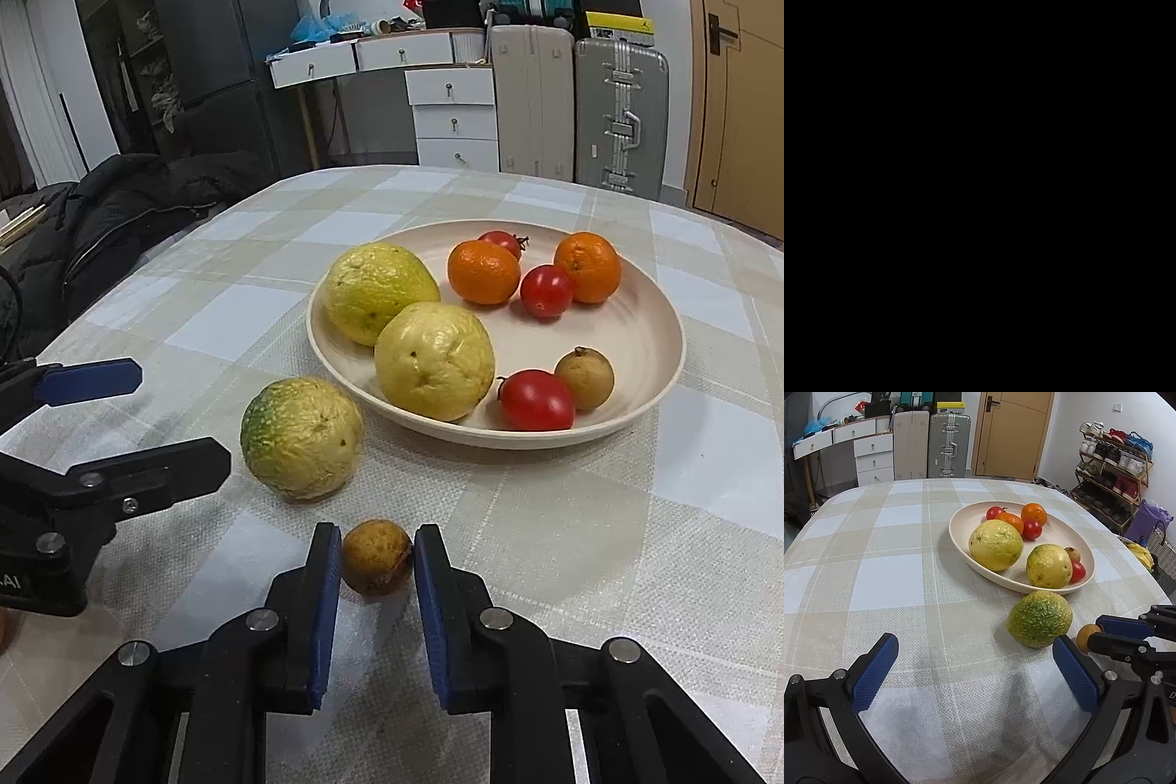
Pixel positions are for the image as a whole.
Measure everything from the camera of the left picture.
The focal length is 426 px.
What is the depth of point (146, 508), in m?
0.109
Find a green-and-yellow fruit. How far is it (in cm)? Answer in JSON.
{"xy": [303, 437], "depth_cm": 13.7}
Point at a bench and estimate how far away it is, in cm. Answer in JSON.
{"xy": [702, 512], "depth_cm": 13.3}
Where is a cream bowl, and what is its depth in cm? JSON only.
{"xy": [664, 346], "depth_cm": 17.4}
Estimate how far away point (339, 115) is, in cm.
189.3
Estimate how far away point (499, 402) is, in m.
0.179
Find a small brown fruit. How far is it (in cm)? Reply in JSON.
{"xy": [377, 565], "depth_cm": 11.9}
